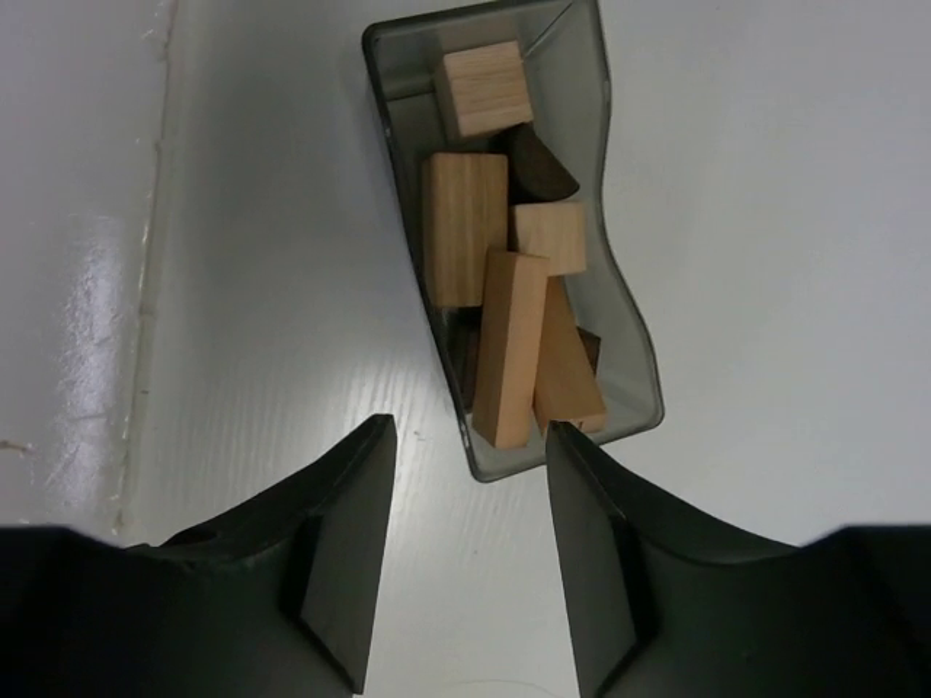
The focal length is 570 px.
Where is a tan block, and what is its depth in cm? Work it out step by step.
Position in the image: (463, 185)
Edges: (465, 154), (465, 306)
Apparent size = 306 - 154 = 152 px
Real size ≈ 5.8 cm
Distance = focal length · real size / apparent size = 570 · 5.8 / 152 = 21.8 cm
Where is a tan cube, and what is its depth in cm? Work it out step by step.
Position in the image: (483, 95)
Edges: (438, 100), (525, 82)
Apparent size = √((525 - 438)² + (100 - 82)²) = 89 px
Real size ≈ 3.5 cm
Distance = focal length · real size / apparent size = 570 · 3.5 / 89 = 22.4 cm
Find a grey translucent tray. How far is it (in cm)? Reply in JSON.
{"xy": [557, 32], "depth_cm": 24.7}
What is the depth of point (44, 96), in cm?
20.8
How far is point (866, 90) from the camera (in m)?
0.285
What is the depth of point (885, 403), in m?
0.328
